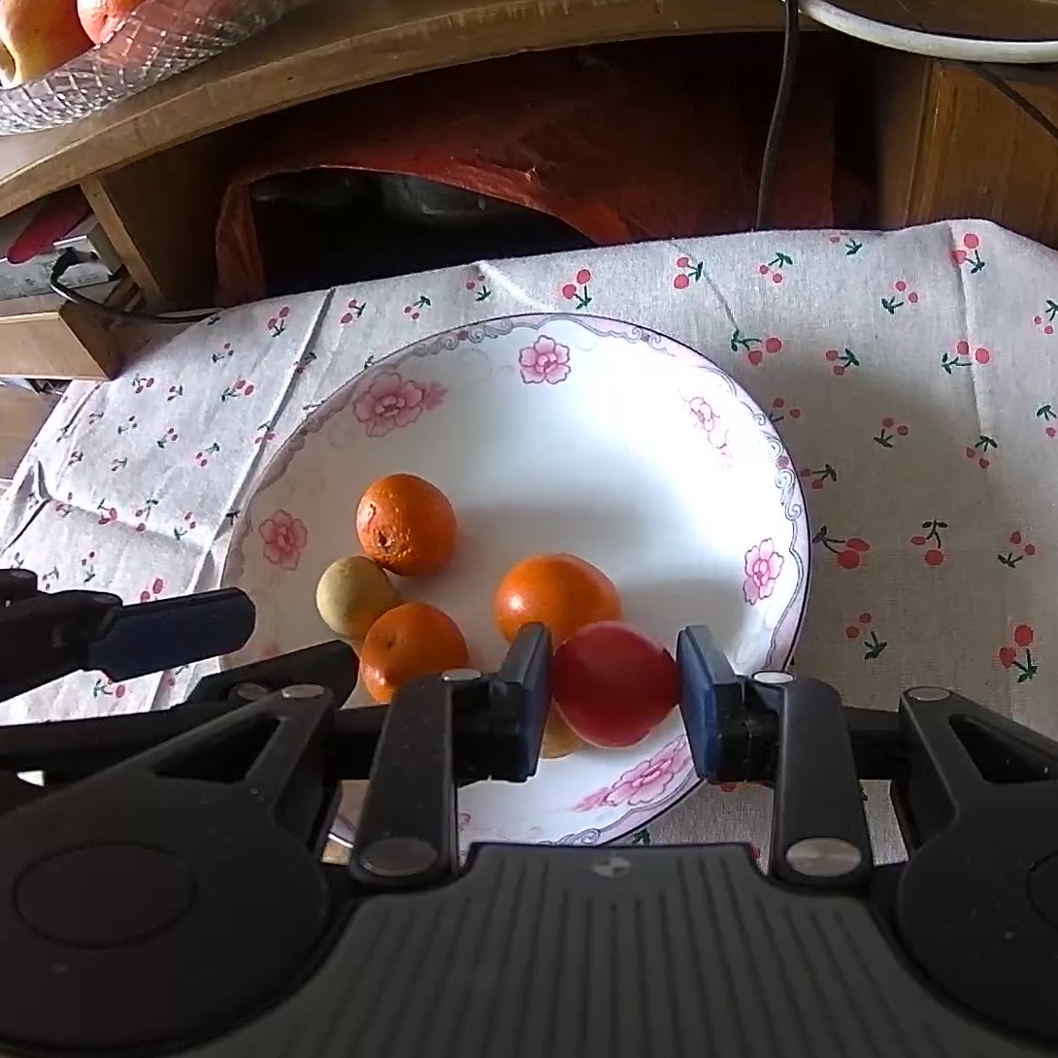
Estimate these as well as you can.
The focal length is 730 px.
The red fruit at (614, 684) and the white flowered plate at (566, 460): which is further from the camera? the white flowered plate
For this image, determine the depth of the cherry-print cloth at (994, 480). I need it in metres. around 0.222 metres
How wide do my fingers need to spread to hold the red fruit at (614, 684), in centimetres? around 2.4 centimetres
